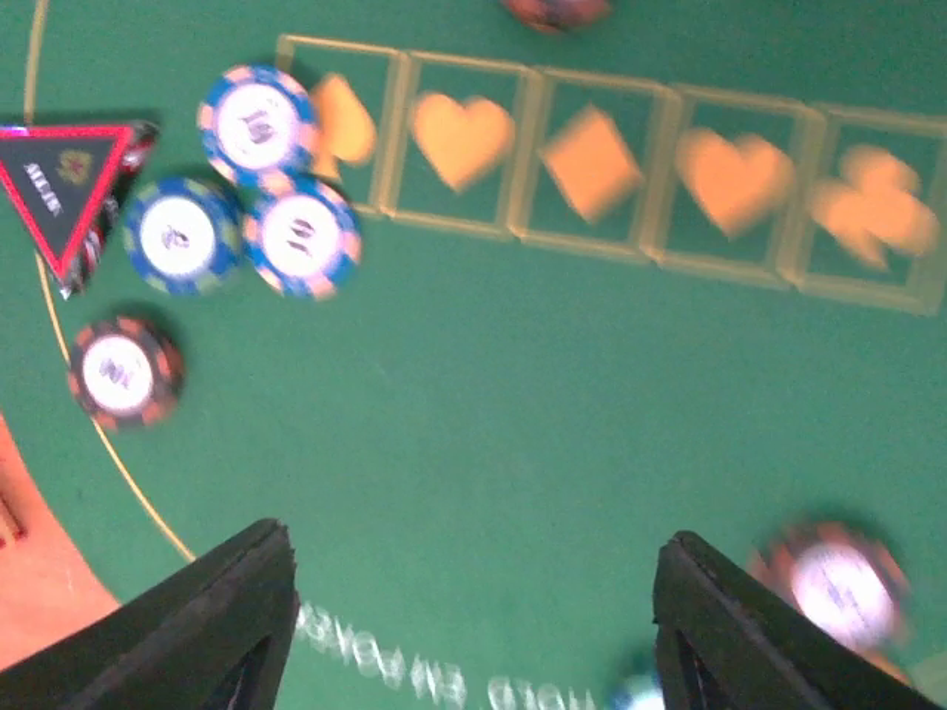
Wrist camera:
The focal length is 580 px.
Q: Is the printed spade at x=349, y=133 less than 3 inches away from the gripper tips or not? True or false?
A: false
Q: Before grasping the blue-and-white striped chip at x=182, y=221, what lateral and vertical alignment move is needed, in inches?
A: 4.1 to the left and 1.1 up
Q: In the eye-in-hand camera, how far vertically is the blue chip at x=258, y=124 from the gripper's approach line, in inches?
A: 2.3 up
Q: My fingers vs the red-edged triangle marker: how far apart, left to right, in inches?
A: 5.9 to the left
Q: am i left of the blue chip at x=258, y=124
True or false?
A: false
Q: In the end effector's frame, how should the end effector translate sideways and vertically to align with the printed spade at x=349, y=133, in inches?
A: 1.8 to the left and 2.1 up
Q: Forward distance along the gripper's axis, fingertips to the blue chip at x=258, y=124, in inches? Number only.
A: 5.3
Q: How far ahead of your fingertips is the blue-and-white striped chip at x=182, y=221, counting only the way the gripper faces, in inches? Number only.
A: 4.9
